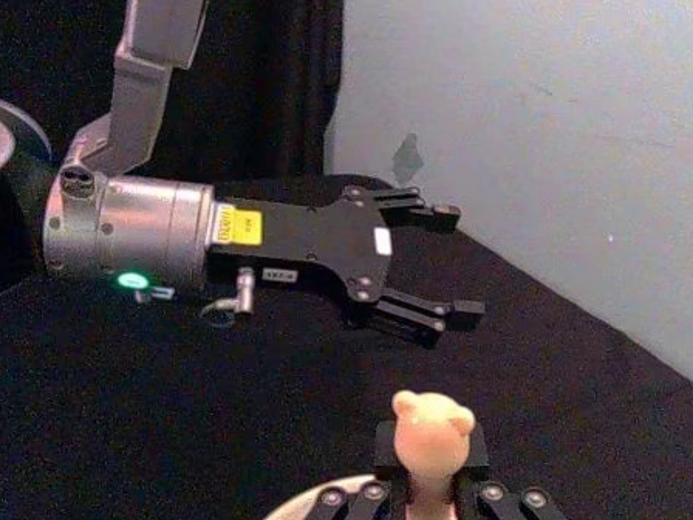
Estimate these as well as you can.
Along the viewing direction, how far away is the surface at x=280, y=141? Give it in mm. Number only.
939
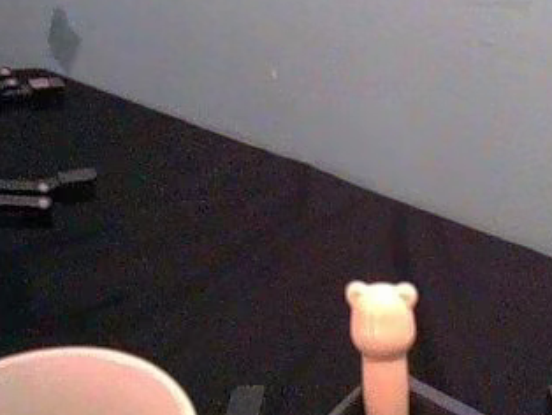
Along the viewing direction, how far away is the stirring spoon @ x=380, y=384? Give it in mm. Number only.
202
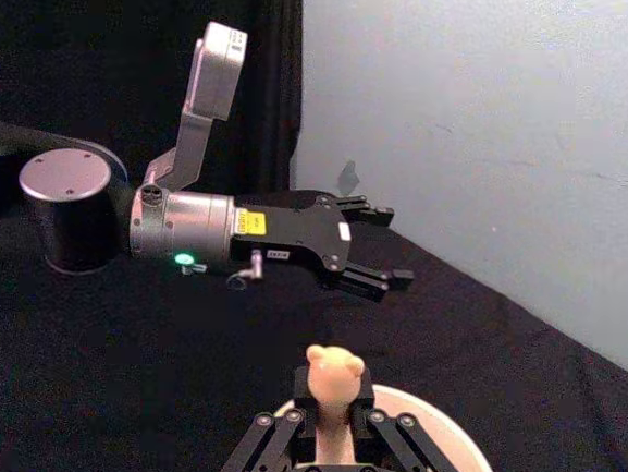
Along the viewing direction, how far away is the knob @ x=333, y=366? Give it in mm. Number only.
138
